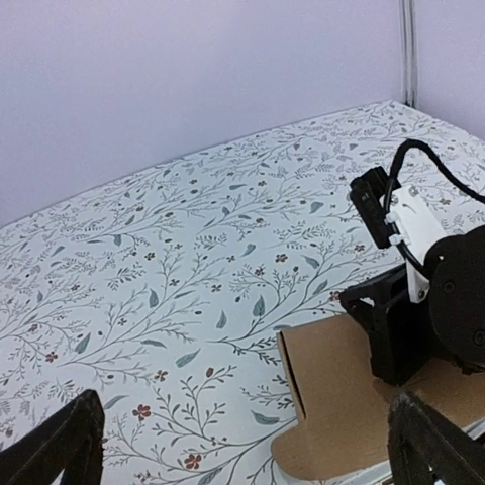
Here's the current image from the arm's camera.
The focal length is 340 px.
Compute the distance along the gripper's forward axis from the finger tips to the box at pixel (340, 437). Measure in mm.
To be level with the box at pixel (340, 437), the gripper must still advance 71 mm.

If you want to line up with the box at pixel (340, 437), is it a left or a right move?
The side of the gripper that the box at pixel (340, 437) is on is the right.

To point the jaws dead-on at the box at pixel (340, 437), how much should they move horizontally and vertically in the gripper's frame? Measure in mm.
To center the box at pixel (340, 437) on the tool axis, the gripper moves 67 mm right and 131 mm down.

